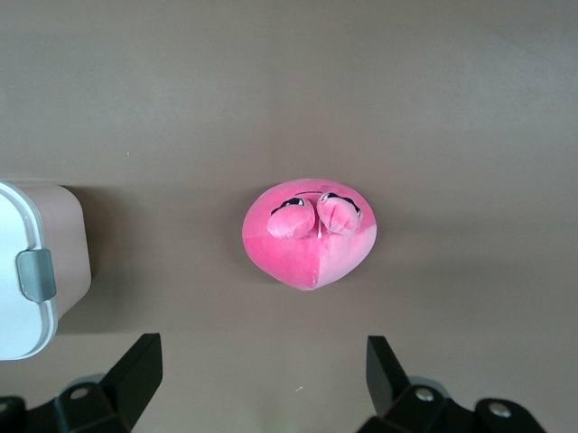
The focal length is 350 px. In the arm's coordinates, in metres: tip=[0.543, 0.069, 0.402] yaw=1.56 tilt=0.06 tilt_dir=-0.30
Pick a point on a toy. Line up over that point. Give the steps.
Toy: pixel (309, 233)
Going straight down, the gripper lands at: (282, 236)
Gap right in the image: about 0.031 m
Gap up in the image: about -0.004 m
Image right, in the arm's axes = (cos(yaw), sin(yaw)) = (cos(1.56), sin(1.56)) = (0.011, 1.000)
Image up, in the arm's axes = (-sin(yaw), cos(yaw)) = (-1.000, 0.011)
Move = gap right * image right + gap up * image up = 0.031 * (0.011, 1.000) + (-0.004) * (-1.000, 0.011) = (0.004, 0.031) m
New position = tip + move = (0.543, 0.069) + (0.004, 0.031) = (0.547, 0.100) m
Distance to move = sqrt(0.004^2 + 0.031^2) = 0.031 m
Lined up already (within 0.02 m)? 0.031 >= 0.02, so no
